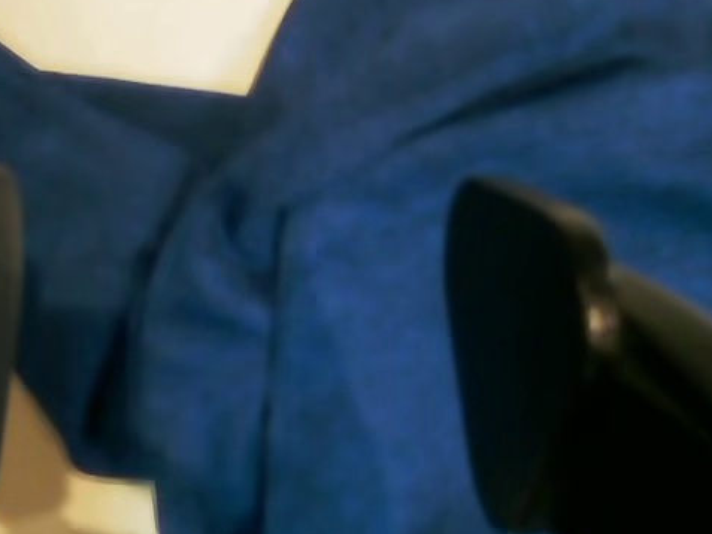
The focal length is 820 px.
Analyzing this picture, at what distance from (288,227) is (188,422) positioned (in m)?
0.057

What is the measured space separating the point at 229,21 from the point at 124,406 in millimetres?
105

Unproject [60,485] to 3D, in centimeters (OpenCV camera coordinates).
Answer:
(-7.8, 5.8, 20.5)

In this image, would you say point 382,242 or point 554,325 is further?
point 382,242

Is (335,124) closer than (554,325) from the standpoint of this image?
No

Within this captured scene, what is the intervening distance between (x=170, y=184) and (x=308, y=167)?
3.6 cm

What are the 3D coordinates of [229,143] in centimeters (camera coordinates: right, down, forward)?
(-3.4, -3.2, 21.4)

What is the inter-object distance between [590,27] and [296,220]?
9.0cm

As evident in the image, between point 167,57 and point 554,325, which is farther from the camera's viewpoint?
point 167,57

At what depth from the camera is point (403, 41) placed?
220mm

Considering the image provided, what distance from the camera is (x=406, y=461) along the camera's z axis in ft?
0.701

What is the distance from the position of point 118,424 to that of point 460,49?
0.132 meters

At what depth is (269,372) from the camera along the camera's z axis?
0.691ft

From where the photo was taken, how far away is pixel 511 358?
0.299 feet

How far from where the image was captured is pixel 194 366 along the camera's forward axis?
208mm

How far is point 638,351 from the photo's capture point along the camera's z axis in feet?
0.249

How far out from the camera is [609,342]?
0.077 metres

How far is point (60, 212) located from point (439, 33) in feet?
0.359

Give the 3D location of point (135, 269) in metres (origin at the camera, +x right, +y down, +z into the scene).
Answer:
(-0.058, 0.001, 0.209)

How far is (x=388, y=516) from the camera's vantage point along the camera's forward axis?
0.694ft

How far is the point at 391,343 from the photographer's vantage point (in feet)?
0.707
